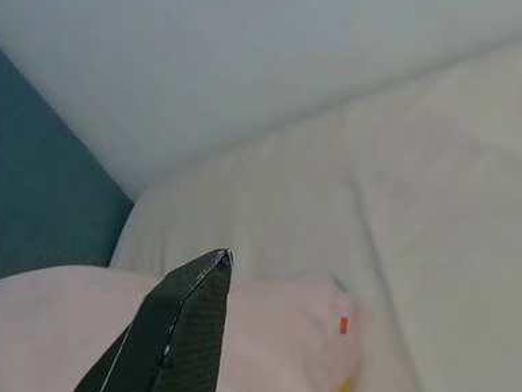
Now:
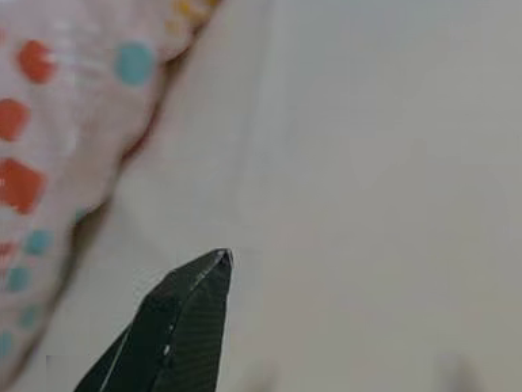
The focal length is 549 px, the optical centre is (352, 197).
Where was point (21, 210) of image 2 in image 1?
out of view
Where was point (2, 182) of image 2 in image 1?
out of view
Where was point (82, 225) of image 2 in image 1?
out of view
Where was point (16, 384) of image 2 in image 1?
out of view
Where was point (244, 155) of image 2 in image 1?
out of view
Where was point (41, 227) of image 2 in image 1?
out of view
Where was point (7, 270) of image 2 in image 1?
out of view
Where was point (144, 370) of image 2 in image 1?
on the gripper
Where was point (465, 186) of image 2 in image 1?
out of view
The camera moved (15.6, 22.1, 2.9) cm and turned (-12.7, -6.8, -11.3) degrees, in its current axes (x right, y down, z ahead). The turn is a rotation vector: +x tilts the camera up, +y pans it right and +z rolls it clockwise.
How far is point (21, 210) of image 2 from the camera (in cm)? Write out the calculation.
In image 1: out of view, so can't triangulate
Depth ≈ 28.6 cm
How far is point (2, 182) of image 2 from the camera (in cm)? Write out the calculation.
In image 1: out of view, so can't triangulate
Depth ≈ 28.0 cm
